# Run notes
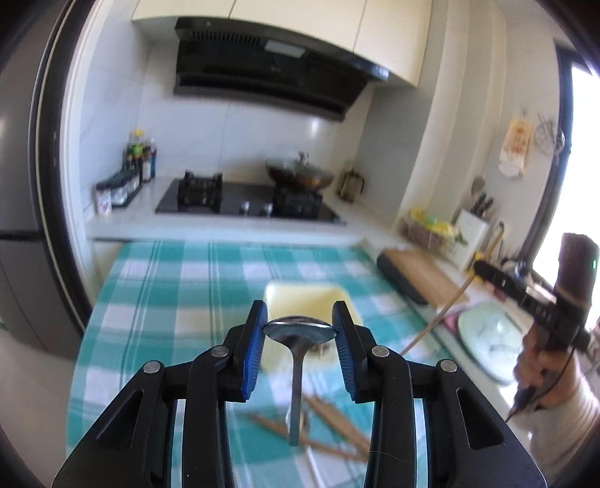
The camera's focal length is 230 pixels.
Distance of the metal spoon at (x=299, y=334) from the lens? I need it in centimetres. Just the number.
11

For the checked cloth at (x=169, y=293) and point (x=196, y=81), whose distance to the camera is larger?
point (x=196, y=81)

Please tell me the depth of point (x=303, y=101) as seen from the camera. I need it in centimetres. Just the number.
98

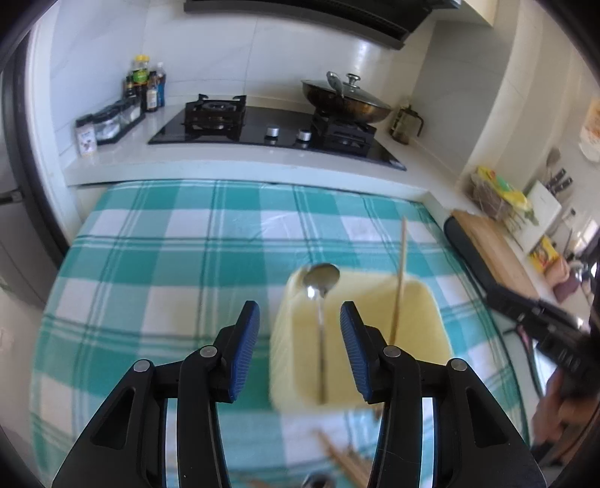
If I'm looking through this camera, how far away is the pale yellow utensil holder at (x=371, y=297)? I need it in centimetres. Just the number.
24

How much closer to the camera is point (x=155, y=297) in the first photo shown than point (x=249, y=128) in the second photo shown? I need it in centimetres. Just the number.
15

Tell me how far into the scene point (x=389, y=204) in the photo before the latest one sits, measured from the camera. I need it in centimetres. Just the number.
106

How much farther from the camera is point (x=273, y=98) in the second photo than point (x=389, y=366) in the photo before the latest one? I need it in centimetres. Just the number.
78

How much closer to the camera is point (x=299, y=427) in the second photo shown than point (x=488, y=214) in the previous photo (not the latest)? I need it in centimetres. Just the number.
56

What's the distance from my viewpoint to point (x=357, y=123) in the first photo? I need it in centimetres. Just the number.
122

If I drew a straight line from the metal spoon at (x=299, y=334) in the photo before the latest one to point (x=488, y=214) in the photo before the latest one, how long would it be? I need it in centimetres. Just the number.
110

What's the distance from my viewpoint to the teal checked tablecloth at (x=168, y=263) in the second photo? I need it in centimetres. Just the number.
32

